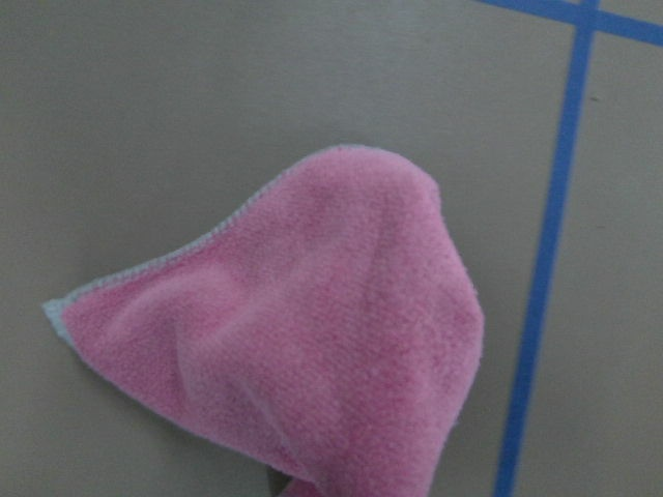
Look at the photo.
| pixel (310, 135) distance from lens | 21.4 cm |
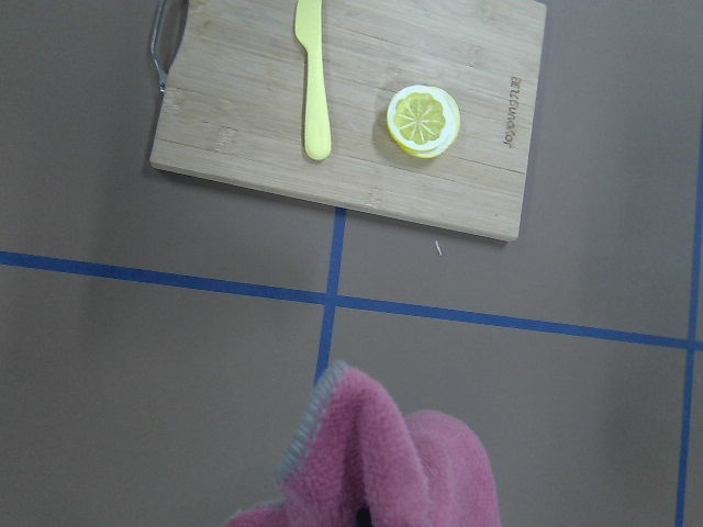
| pixel (543, 282) distance from lens | 50.0 cm |
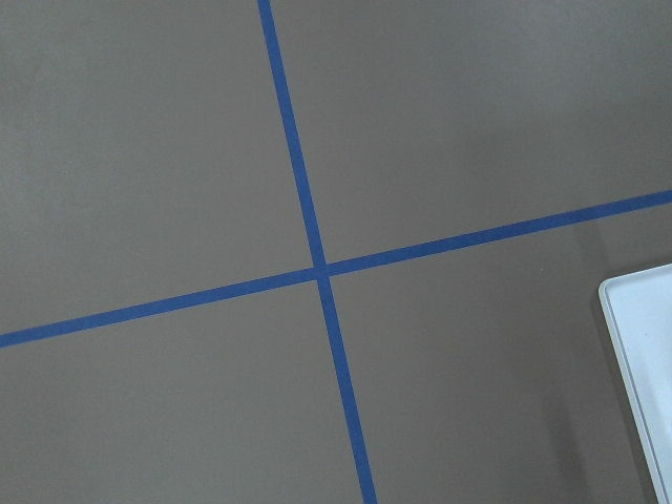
| pixel (597, 129) distance from lens | 39.1 cm |
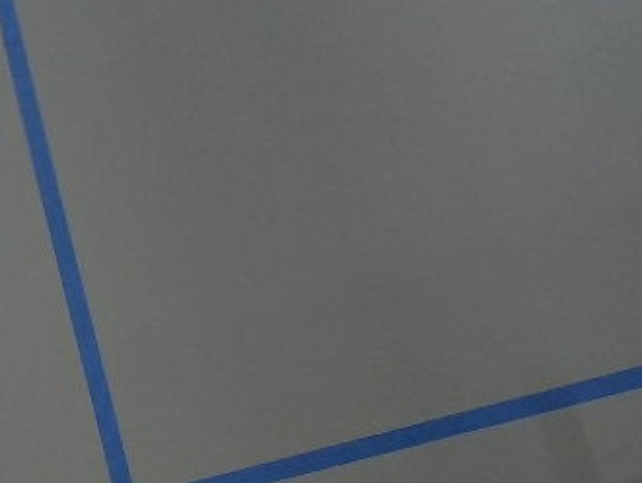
| pixel (218, 326) distance from lens | 44.0 cm |
